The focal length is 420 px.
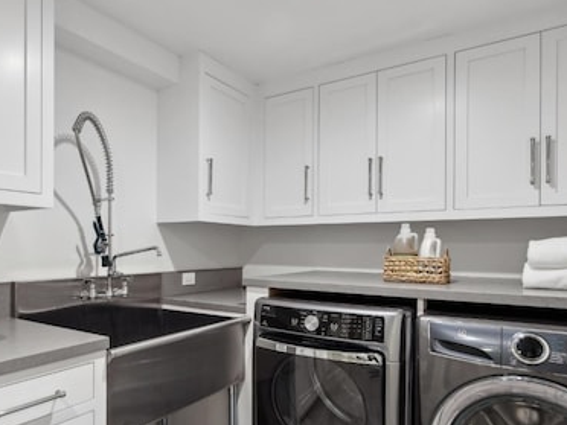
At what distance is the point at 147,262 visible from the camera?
2.27 meters

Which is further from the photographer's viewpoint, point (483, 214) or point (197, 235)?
point (197, 235)

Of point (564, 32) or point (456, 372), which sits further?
point (564, 32)

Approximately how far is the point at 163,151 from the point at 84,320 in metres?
1.06

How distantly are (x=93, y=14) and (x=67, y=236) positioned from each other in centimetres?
100

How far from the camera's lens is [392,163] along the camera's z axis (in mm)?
2335

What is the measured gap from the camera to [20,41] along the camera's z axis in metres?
1.40

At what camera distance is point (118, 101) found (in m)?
2.18

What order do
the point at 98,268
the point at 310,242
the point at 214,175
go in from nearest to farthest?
the point at 98,268 → the point at 214,175 → the point at 310,242

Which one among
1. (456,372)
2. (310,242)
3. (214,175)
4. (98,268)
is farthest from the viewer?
(310,242)

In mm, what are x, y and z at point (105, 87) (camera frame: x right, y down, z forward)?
(-914, -633, 2116)

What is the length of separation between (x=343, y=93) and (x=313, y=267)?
106cm

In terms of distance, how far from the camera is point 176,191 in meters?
2.31

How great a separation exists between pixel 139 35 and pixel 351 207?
1.41 m

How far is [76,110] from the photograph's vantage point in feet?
6.42

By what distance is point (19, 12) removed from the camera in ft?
4.60

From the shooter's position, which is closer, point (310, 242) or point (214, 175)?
point (214, 175)

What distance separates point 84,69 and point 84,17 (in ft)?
0.88

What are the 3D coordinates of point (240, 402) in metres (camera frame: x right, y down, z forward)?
(-0.22, 0.96, 2.02)

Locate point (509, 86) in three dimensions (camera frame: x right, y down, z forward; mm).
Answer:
(991, -551, 2140)

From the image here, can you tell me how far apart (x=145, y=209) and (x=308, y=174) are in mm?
965

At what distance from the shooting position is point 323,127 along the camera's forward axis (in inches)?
99.4

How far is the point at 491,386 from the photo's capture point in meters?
1.45
